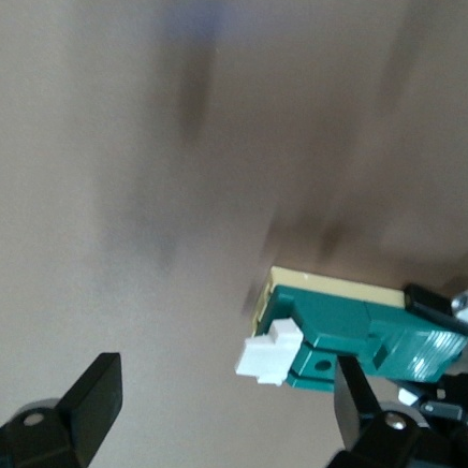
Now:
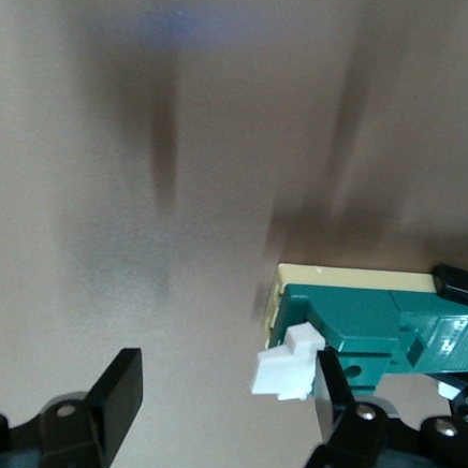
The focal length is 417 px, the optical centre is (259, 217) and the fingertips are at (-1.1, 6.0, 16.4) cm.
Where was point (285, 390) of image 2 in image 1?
[264, 374]
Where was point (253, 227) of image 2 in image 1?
[254, 231]
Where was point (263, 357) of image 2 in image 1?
[249, 343]
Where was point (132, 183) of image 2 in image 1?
[156, 177]
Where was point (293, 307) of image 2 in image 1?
[280, 305]
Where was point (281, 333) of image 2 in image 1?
[267, 325]
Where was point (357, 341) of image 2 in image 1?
[330, 340]
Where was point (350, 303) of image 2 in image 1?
[329, 307]
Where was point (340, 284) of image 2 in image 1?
[323, 291]
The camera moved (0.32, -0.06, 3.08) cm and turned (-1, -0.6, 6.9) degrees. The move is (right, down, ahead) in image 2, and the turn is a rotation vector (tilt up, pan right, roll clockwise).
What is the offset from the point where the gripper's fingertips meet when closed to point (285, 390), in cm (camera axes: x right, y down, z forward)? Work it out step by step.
In image 1: (264, 374)
Lens distortion: small
Corrected for the turn = (264, 374) rotated by (1, 0.6, -6.9) degrees = (287, 364)
Shift in y = 364 - 390 = -26 px
Pixels from centre = 364 - 217 = 147 px
Depth = (focal length · move down - pixels from centre · move ahead) / shift = (417 · (-0.06) - 147 · 3.08) / (-26) = (-25.02 - 452.76) / (-26) = -477.78 / (-26) = 18.4 cm
Right of the camera = (x - centre x) · depth / focal length = (285 - 259) · 18.4 / 417 = 1.1 cm
Down from the camera = (y - centre y) · depth / focal length = (390 - 217) · 18.4 / 417 = 7.6 cm
From the fingertips = (right, down, depth) - fingertips = (1.1, 7.6, 18.4) - (-1.1, 6.0, 16.4) = (2.2, 1.6, 2.0) cm
If I closed now, would that point be between the fingertips? no
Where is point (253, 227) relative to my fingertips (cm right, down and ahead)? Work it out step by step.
In image 1: (254, 231)
Lens distortion: small
Corrected for the turn = (254, 231) rotated by (1, 0.6, -6.9) degrees = (260, 224)
Shift in x = 260 - 253 = 7 px, too small to triangulate
Depth by eye ≈ 19.1 cm
Right of the camera = (x - centre x) · depth / focal length = (253 - 259) · 19.1 / 417 = -0.3 cm
Down from the camera = (y - centre y) · depth / focal length = (227 - 217) · 19.1 / 417 = 0.5 cm
From the fingertips = (right, down, depth) - fingertips = (-0.3, 0.5, 19.1) - (-1.1, 6.0, 16.4) = (0.8, -5.5, 2.7) cm
If I closed now, would that point be between the fingertips? no
